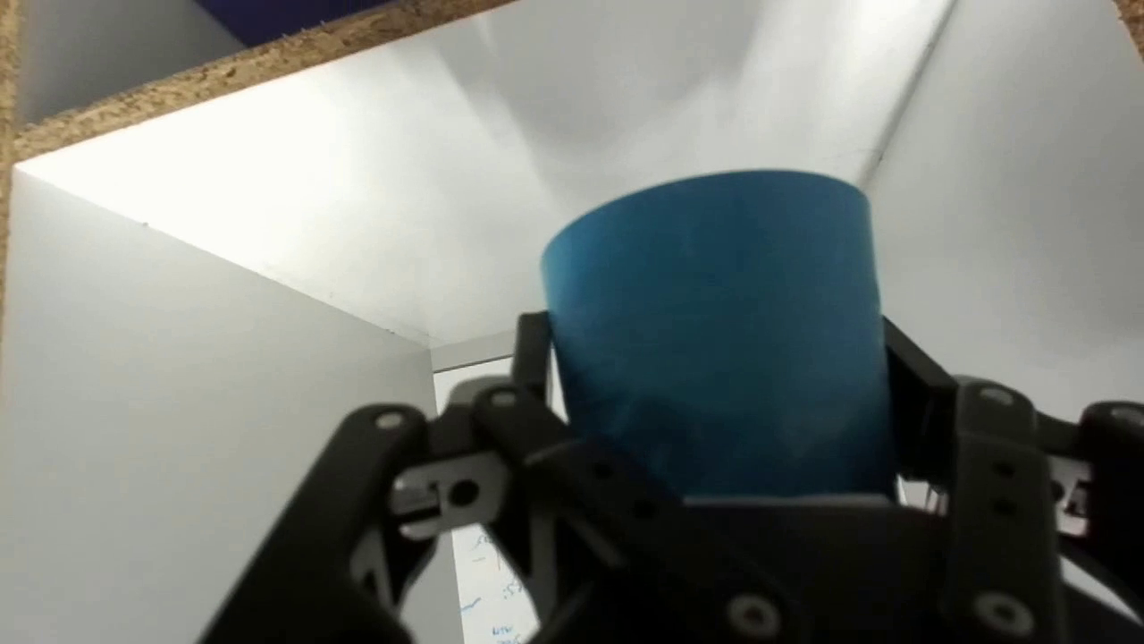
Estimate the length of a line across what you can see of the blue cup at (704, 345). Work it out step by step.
Real span ≈ 6.6 cm
Endpoints: (557, 359), (883, 330)
Span in the image = √((883 − 557)² + (359 − 330)²) = 327 px
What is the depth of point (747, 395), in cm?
11.8
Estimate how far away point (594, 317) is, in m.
0.13
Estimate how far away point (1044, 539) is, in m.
0.08
